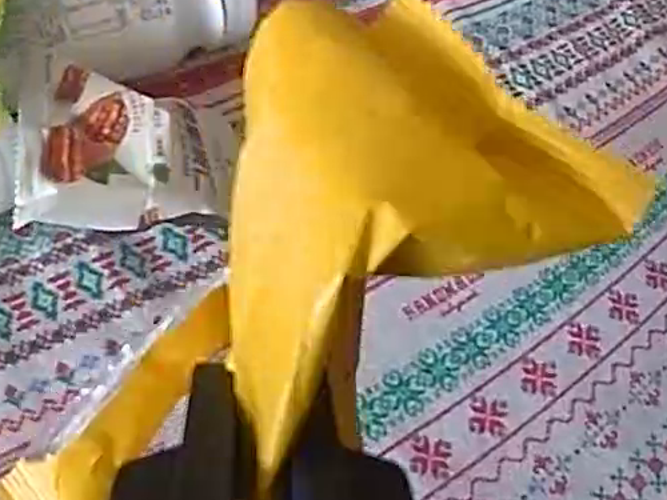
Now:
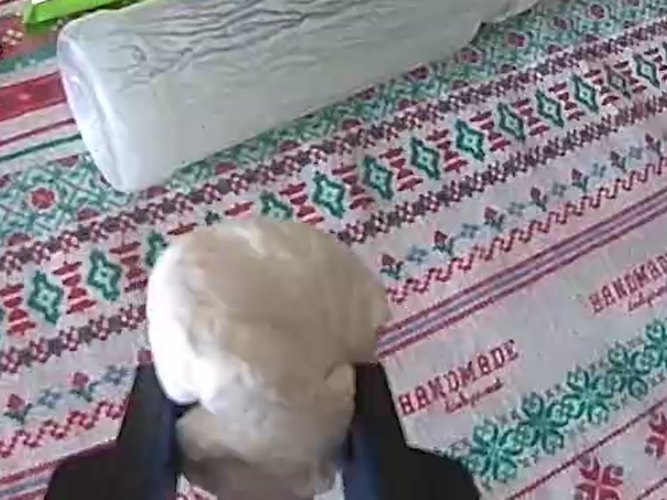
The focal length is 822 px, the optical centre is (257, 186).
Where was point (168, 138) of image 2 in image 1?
out of view
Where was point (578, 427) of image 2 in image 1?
out of view
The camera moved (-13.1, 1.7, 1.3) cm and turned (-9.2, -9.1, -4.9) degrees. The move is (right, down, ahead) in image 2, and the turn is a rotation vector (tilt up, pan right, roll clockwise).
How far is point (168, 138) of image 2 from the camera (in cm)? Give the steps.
In image 1: out of view, so can't triangulate
Estimated depth ≈ 21.3 cm
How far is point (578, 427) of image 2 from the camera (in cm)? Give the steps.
In image 1: out of view, so can't triangulate
Estimated depth ≈ 21.7 cm
